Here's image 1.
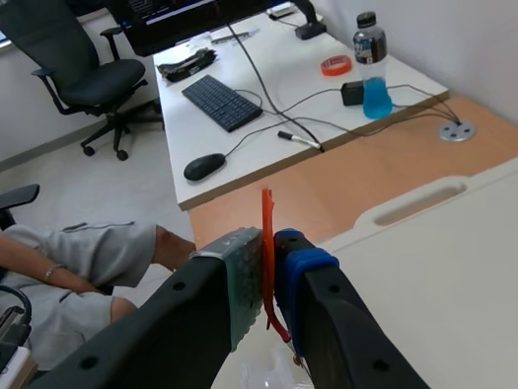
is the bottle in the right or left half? right
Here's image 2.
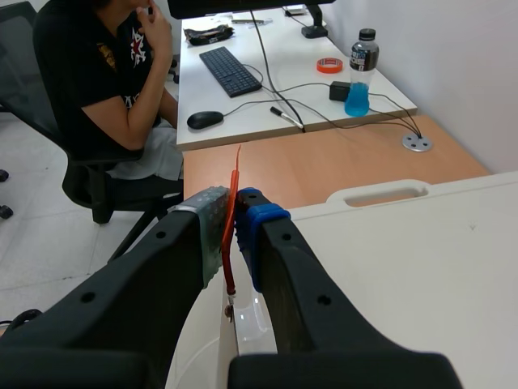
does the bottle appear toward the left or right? right
